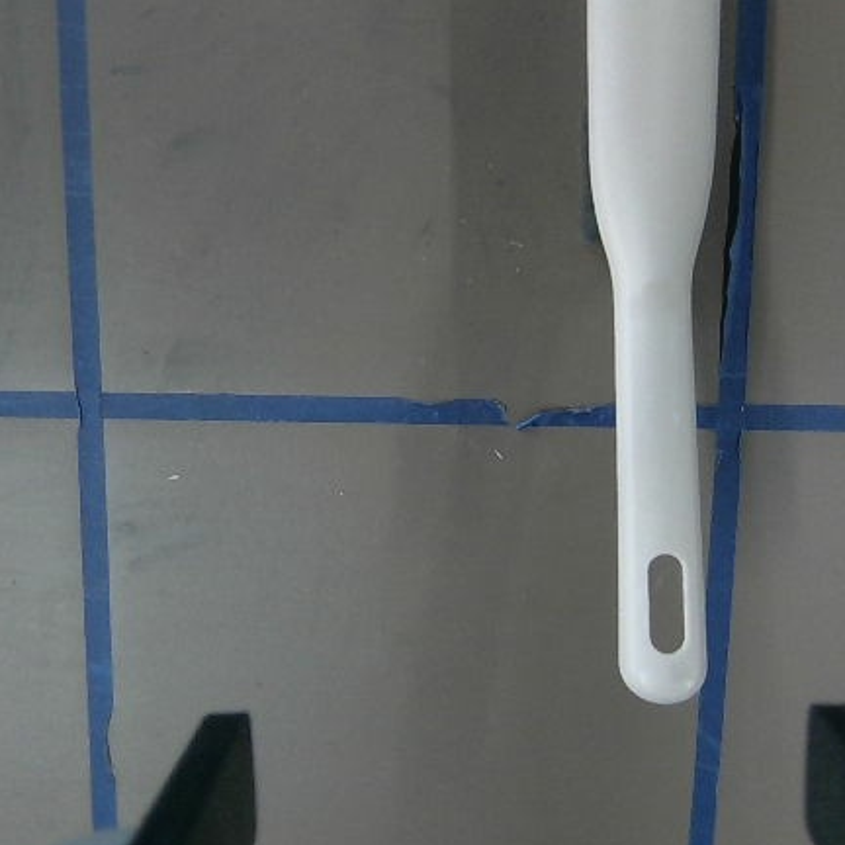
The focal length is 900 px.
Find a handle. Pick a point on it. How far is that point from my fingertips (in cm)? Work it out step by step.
Where the fingertips would meet: pixel (526, 735), depth ≈ 16.0 cm
Handle: pixel (656, 411), depth ≈ 26.6 cm
Forward = object depth − fingertip depth = 26.6 − 16.0 = 10.6 cm
Right of the fingertips ≈ 4.5 cm
Down from the fingertips ≈ -5.5 cm
Distance = √(forward² + right² + down²) = √(10.6² + 4.5² + (-5.5)²) = 12.8 cm
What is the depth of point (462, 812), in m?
0.36
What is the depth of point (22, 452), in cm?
34.0
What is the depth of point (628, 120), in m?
0.27
